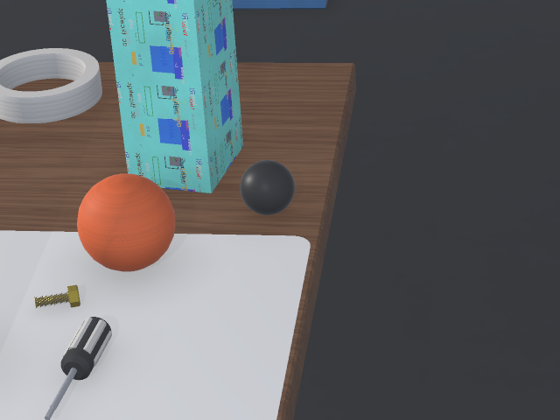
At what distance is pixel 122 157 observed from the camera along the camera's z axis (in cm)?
112.5

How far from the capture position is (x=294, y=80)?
4.039 feet

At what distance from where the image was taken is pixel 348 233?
7.286 ft

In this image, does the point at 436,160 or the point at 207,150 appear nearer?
the point at 207,150

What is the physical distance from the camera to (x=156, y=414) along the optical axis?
84.3cm

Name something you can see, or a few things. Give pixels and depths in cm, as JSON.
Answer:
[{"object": "bolt", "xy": [59, 298], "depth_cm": 94.2}]

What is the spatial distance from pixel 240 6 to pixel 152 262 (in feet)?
6.905

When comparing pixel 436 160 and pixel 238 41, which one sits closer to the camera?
pixel 436 160

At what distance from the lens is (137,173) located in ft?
3.538

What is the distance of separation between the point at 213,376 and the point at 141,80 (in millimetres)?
262

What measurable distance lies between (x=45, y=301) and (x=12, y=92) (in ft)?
0.981

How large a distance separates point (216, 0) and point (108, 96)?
0.221m

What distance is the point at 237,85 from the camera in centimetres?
110.0

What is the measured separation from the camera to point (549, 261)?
212.1 centimetres

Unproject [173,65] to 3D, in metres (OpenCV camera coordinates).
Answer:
(-0.076, -0.104, 1.020)

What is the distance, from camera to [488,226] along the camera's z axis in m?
2.216

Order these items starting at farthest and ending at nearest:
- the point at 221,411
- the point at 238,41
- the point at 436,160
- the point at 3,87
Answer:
the point at 238,41 > the point at 436,160 > the point at 3,87 > the point at 221,411

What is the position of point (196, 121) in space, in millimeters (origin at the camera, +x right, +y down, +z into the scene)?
(-61, -65, 1039)
